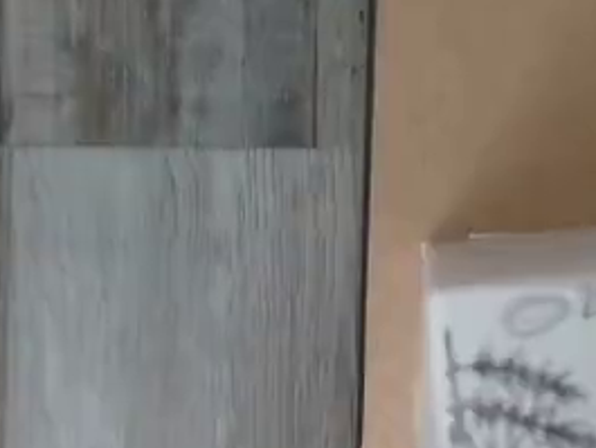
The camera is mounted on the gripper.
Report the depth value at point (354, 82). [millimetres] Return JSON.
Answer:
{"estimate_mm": 369}
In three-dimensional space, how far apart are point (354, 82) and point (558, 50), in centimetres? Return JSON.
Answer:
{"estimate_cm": 8.8}
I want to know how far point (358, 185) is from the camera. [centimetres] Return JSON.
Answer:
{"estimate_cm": 36.9}
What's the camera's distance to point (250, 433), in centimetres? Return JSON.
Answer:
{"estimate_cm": 37.0}
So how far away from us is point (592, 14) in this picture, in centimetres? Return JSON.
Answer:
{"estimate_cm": 29.1}
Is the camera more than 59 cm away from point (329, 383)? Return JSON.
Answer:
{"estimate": false}
